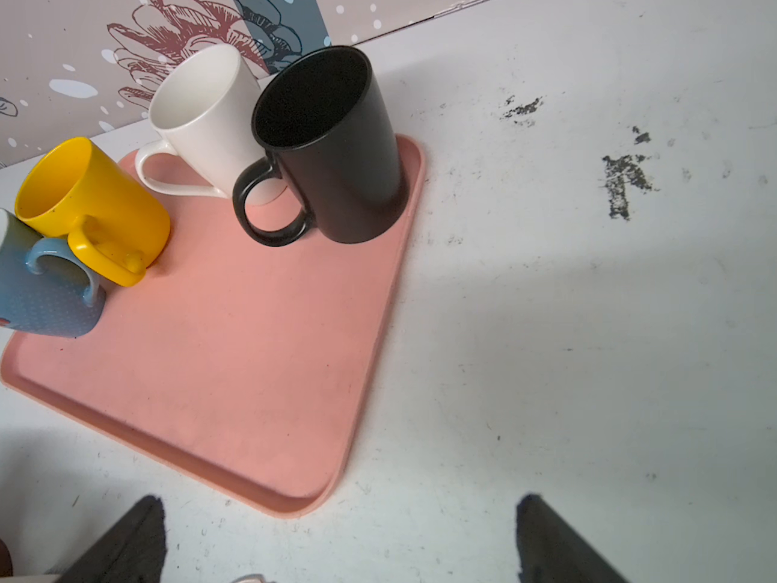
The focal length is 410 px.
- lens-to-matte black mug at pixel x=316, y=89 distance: 28 cm
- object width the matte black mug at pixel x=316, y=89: 10 cm
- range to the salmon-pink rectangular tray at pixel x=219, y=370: 30 cm
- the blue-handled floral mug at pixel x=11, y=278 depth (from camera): 31 cm
